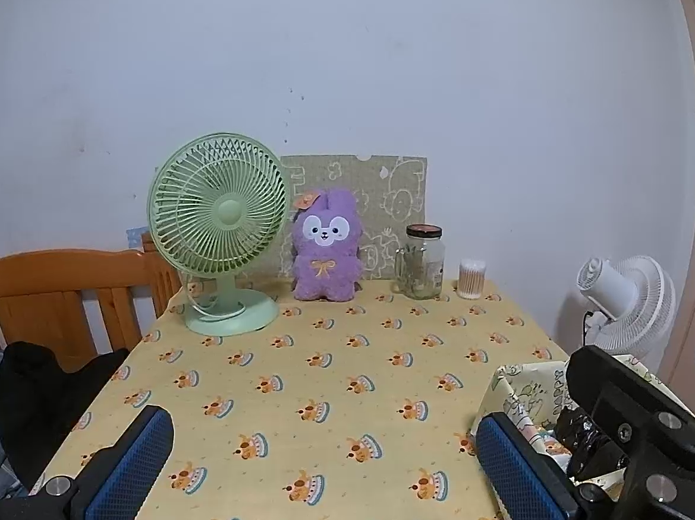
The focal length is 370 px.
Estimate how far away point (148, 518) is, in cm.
26.4
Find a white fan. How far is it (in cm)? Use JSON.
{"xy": [630, 292], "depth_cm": 64.8}
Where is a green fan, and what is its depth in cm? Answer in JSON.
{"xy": [220, 193], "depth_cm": 47.9}
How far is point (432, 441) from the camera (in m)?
0.36
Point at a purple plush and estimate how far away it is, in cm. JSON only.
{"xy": [326, 231], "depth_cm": 69.8}
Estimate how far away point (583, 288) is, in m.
0.70
